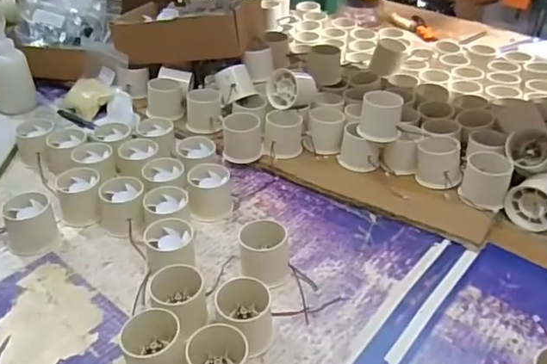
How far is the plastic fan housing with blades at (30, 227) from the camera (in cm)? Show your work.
Edge pixels: (23, 192), (37, 254)
Physical size: about 7.1 cm
Size in pixels = sqrt((37 - 23)^2 + (254 - 192)^2) = 64 px
Focal length: about 530 px
Distance from the camera = focal length * physical size / size in pixels = 530 * 7.1 / 64 = 58.8 cm
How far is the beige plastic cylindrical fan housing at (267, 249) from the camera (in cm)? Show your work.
Edge pixels: (268, 219), (269, 287)
Physical size: about 7.0 cm
Size in pixels = sqrt((269 - 268)^2 + (287 - 219)^2) = 68 px
Distance from the camera = focal length * physical size / size in pixels = 530 * 7.0 / 68 = 54.6 cm
